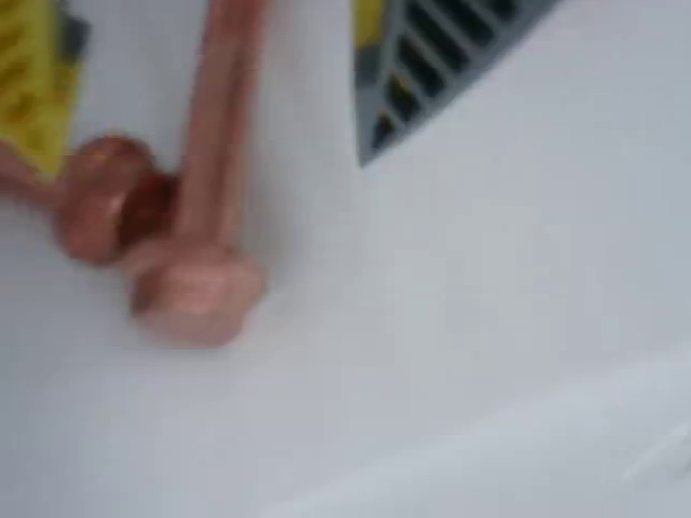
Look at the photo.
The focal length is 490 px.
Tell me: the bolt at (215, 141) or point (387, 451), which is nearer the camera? The bolt at (215, 141).
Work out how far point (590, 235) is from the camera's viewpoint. 167 millimeters.
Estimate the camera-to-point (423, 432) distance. 175 millimeters.
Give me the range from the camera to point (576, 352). 177 millimeters.
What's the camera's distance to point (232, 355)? 156 millimeters.
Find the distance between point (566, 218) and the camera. 164 millimeters.
